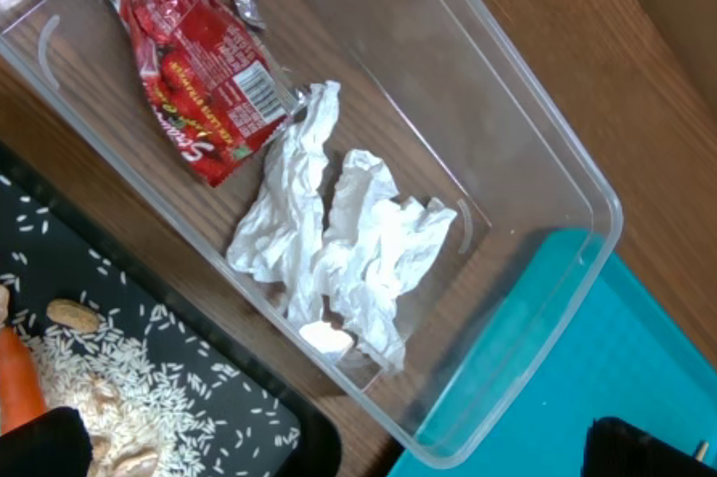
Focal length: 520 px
the carrot at (x=23, y=405) lateral position vs fingertips = 147 mm left.
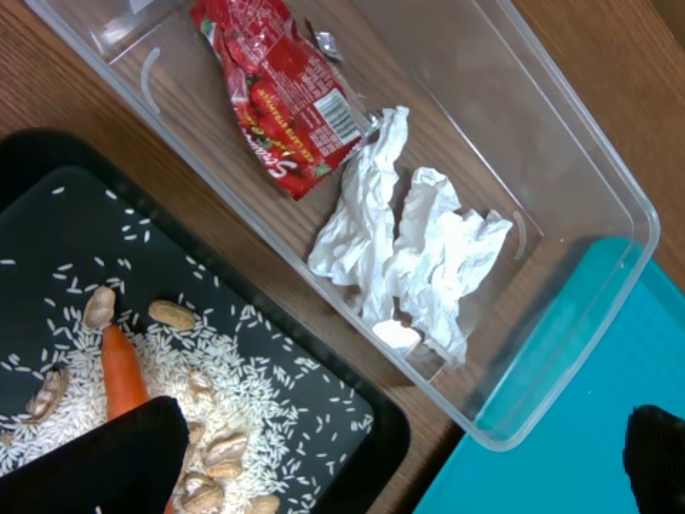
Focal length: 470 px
the red snack wrapper at (x=286, y=87) lateral position vs fingertips = 73 mm left.
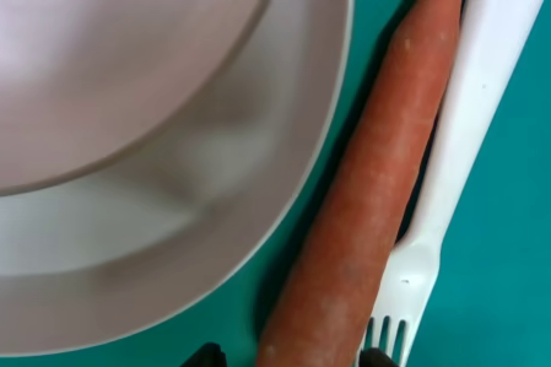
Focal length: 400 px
the plate at (x=44, y=270) lateral position vs fingertips = 77 mm left.
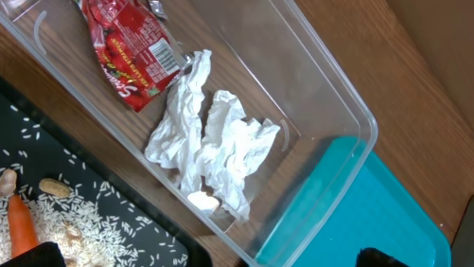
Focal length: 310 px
the carrot at (x=23, y=235) lateral position vs fingertips = 149 mm left.
